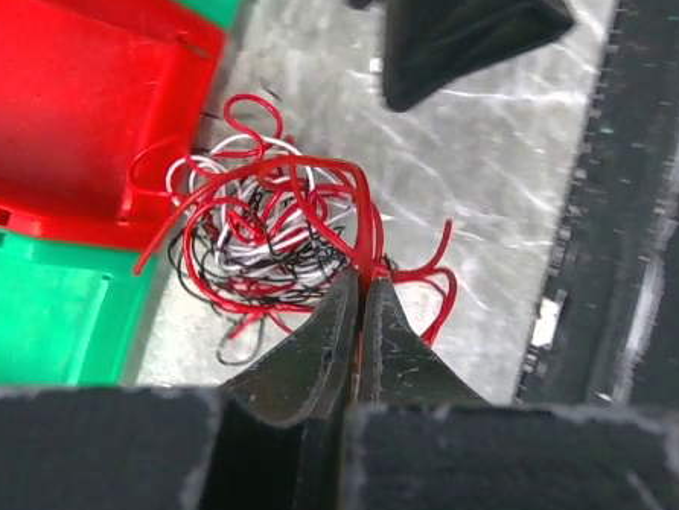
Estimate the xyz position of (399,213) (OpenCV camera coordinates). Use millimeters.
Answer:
(36, -25, 352)

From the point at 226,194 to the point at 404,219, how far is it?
0.340 ft

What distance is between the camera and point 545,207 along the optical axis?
1.168 feet

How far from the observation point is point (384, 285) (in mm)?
136

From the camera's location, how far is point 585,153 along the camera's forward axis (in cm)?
35.4

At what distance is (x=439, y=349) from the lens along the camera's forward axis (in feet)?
1.186

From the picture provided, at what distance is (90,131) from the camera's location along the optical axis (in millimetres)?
335

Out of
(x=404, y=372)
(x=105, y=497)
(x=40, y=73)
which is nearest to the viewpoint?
(x=105, y=497)

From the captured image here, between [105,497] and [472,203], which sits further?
[472,203]

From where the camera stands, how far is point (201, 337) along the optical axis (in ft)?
1.156

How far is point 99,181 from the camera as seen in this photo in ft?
1.109

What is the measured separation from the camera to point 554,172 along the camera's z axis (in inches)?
13.95

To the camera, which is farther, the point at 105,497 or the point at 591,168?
the point at 591,168

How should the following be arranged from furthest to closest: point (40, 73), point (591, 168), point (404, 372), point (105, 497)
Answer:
1. point (591, 168)
2. point (40, 73)
3. point (404, 372)
4. point (105, 497)

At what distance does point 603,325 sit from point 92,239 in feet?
0.969

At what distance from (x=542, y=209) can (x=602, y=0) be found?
134 millimetres

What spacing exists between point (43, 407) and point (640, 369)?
15.52 inches

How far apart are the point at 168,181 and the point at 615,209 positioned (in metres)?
0.263

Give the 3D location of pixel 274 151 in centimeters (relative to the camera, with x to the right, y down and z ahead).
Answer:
(-3.6, -5.9, 34.1)

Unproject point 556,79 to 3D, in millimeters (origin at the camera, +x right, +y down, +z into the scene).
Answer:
(133, -107, 349)

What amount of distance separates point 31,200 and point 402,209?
7.57 inches

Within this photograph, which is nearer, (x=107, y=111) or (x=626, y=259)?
(x=107, y=111)

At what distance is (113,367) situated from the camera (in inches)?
12.50
